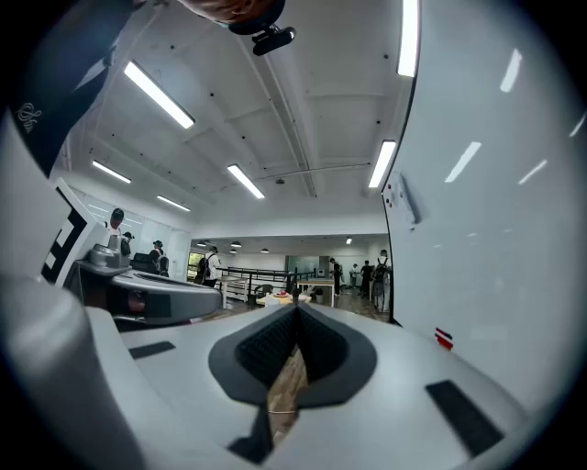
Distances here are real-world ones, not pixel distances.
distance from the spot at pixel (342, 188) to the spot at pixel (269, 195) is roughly 2.09 meters
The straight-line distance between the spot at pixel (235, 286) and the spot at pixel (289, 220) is 2.71 meters.
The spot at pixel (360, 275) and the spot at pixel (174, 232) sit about 6.72 meters from each other.
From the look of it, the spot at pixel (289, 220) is 3.78 meters from the camera.
